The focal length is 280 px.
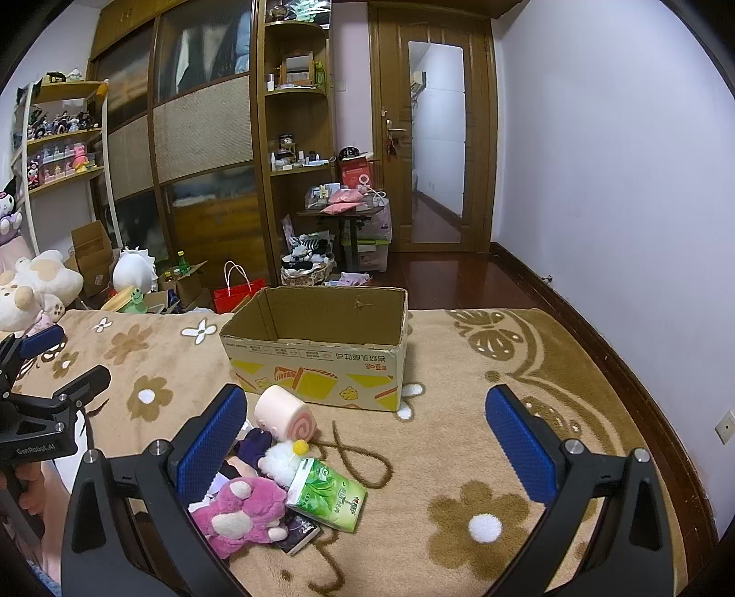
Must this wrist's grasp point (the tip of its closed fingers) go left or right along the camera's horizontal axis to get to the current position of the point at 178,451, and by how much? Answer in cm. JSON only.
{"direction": "left", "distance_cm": 5.5}

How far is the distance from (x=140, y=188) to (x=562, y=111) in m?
2.44

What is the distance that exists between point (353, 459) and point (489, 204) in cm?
211.6

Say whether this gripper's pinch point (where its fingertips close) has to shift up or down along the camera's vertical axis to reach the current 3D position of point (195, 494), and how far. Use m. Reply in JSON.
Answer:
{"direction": "down", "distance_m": 0.018}

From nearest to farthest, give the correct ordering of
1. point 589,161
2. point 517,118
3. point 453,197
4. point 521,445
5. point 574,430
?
point 521,445, point 574,430, point 589,161, point 517,118, point 453,197

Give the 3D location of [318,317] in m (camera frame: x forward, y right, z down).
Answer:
(0.469, -0.080, 0.020)

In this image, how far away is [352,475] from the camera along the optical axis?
0.28 m

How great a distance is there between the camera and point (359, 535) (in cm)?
21.5

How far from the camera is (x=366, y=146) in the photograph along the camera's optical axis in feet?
5.61

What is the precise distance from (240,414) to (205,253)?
5.648ft

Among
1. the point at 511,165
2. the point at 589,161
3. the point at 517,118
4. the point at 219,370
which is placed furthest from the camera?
the point at 511,165

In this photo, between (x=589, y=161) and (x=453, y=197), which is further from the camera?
(x=453, y=197)

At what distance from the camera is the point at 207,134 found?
110.8cm

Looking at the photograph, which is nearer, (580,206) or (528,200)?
(580,206)

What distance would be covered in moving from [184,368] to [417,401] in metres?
0.42

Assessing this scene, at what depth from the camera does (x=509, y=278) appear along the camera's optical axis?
1762mm

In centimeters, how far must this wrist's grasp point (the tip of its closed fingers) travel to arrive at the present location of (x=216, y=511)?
20.7

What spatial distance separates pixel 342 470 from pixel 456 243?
2.09 m

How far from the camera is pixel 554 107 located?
1.01 metres

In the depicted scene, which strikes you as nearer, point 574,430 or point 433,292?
point 574,430

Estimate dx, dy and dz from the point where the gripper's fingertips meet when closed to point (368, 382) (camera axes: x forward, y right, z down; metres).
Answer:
(0.205, 0.001, 0.058)

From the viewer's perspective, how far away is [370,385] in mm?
336

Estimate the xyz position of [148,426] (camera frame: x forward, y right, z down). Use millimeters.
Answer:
(313, -340, 190)

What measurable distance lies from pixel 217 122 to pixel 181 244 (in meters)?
0.78

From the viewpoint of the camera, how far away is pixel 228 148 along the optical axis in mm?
1162

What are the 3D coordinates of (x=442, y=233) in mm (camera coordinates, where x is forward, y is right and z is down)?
(2112, 595, -561)

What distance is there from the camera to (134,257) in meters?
0.91
